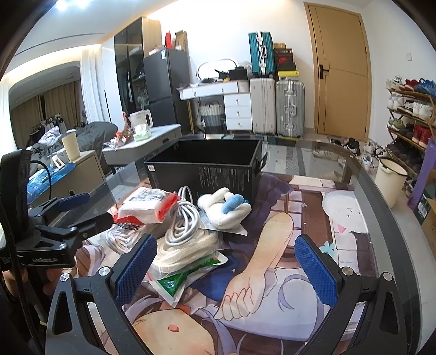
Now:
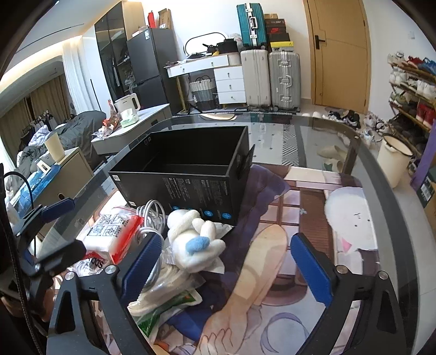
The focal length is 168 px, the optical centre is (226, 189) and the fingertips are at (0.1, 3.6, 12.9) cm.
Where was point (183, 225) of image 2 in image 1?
[217, 197]
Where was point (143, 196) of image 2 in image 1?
[173, 186]
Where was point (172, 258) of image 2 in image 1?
[204, 224]
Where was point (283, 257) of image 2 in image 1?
[291, 234]
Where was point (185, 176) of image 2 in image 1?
[218, 166]
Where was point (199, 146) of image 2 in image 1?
[220, 154]
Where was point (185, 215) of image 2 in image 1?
[218, 191]
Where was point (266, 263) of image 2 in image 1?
[277, 238]
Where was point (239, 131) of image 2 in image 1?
[255, 142]
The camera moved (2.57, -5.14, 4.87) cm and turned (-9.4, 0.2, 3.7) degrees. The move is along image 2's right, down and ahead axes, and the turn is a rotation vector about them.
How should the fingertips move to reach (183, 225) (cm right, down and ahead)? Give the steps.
In image 1: (217, 197)
Lens distortion: small
Without the rotation = (217, 197) rotated by (9.4, -0.2, -3.7) degrees = (216, 170)
Disparity in y = 170 - 225 = -55 px
Pixels from centre = 170 - 189 = -19 px
Depth = (focal length · move down - pixels from centre · move ahead) / disparity = (168 · (-5.14) - (-19) · 4.87) / (-55) = (-863.52 - (-92.53)) / (-55) = -770.99 / (-55) = 14.0 cm
Right of the camera ≈ -3.7 cm
Down from the camera ≈ 3.2 cm
From the fingertips = (right, down, depth) - fingertips = (-3.7, 3.2, 14.0) - (0.1, 3.6, 12.9) = (-3.8, -0.4, 1.1) cm
Would the fingertips close on that exact spot? maybe
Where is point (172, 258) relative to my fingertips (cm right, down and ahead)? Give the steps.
In image 1: (204, 224)
Lens distortion: too large to triangulate
Depth by eye ≈ 13.7 cm
Right of the camera ≈ -4.9 cm
Down from the camera ≈ 6.2 cm
From the fingertips = (right, down, depth) - fingertips = (-4.9, 6.2, 13.7) - (0.1, 3.6, 12.9) = (-5.0, 2.6, 0.8) cm
Would the fingertips close on that exact spot? no
